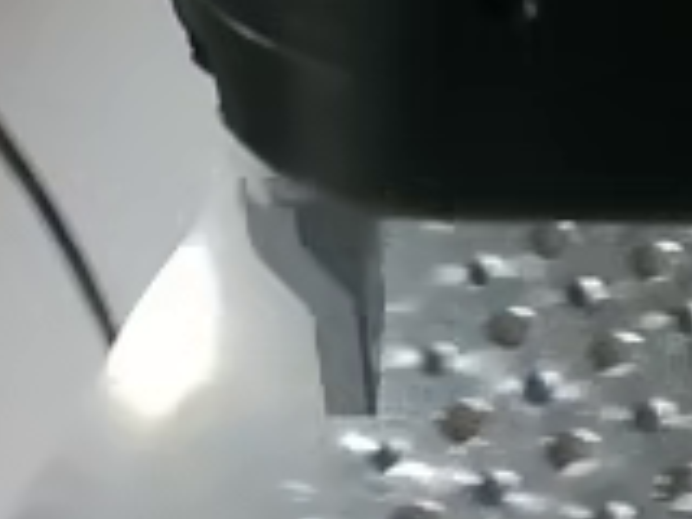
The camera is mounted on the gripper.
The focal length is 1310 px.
Give me the depth of the point at (469, 434). Reply in plain English.
Around 0.217m.
Does the point at (153, 309) lie farther from the camera than the point at (564, 508)? Write 1 for yes and 0 for no.
1
What is the depth value of the point at (538, 248)? Reply in plain English.
The camera is 0.236m from the point at (538, 248).
The point at (633, 261) — depth? Reply in plain English.
It's 0.227m away.
Check whether the distance from the camera to the point at (473, 365) is below 0.12m. Write 1 for yes and 0 for no.
0
How far off is the point at (283, 300) from whoever took this picture? Reply in plain English.
Its depth is about 0.248m.
I want to know how far the point at (473, 365) is from the point at (469, 434). Reply in plain English.
roughly 0.014m
